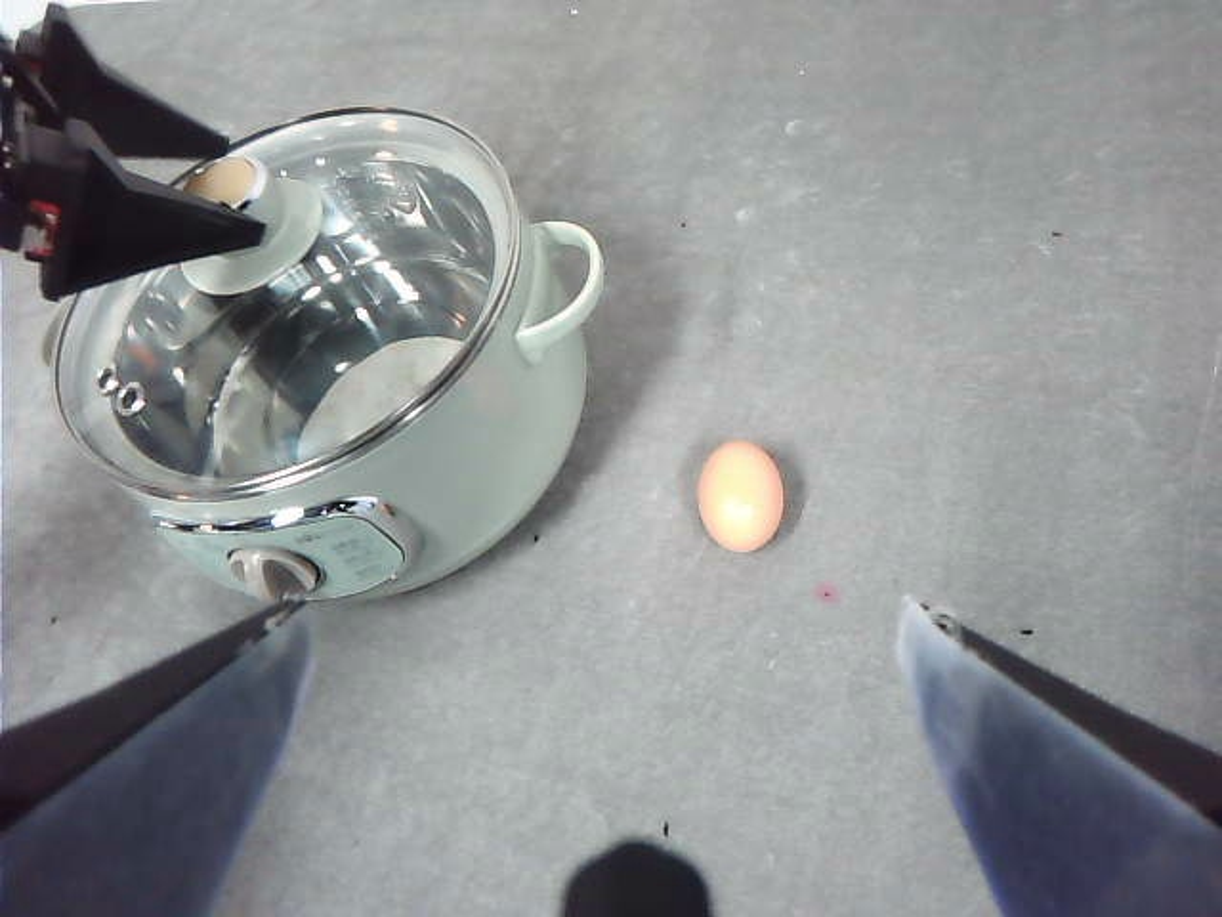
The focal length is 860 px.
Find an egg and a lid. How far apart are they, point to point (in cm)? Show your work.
Egg: at (743, 493), depth ≈ 41.7 cm
Lid: at (392, 251), depth ≈ 48.0 cm
Offset across the image ≈ 22.9 cm
Depth offset = 48.0 − 41.7 = 6.3 cm
Total distance = √(offset across the image² + depth offset²) = √(22.9² + 6.3²) = 23.8 cm
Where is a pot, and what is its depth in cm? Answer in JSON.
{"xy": [480, 449], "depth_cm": 39.7}
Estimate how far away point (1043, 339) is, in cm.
46.1
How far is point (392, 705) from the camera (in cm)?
43.9
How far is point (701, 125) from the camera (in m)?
0.603
